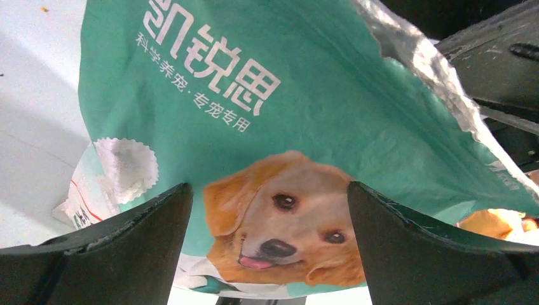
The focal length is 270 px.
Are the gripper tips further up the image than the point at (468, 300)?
yes
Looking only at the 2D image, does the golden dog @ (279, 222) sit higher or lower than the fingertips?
lower
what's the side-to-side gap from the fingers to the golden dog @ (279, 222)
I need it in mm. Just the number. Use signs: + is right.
+6
